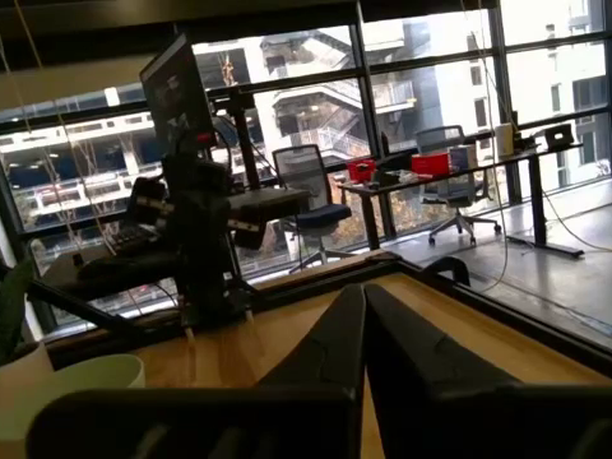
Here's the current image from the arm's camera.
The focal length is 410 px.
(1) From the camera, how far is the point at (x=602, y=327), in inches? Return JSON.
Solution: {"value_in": 80.4}
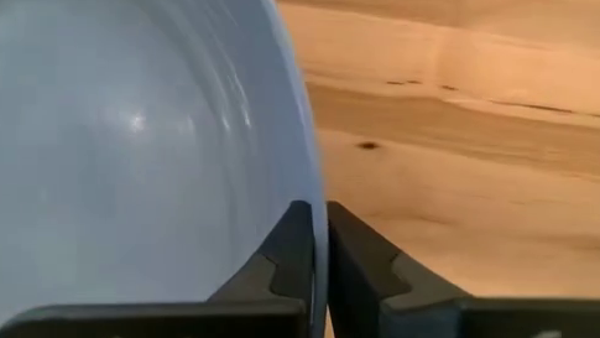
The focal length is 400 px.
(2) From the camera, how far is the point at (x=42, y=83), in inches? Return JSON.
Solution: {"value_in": 5.2}
